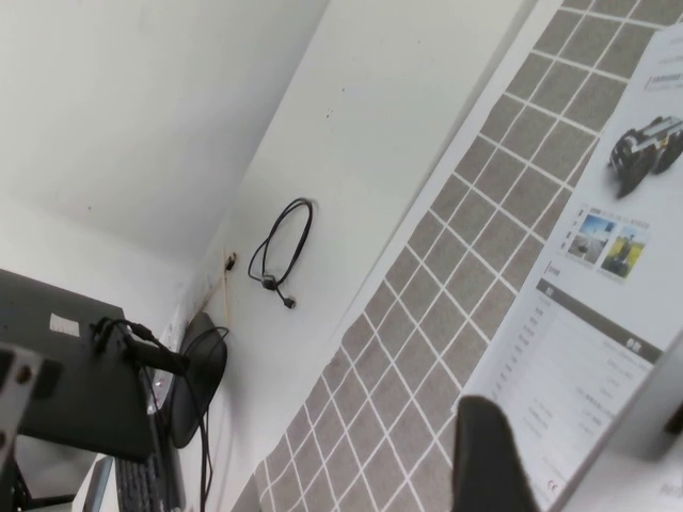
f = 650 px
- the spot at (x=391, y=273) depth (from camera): 0.60 metres
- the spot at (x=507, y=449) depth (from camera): 0.09 metres
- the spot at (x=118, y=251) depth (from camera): 1.22 metres
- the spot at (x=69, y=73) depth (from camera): 1.05 metres
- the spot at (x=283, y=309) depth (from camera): 0.81 metres
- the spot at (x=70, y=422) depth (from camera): 0.70 metres
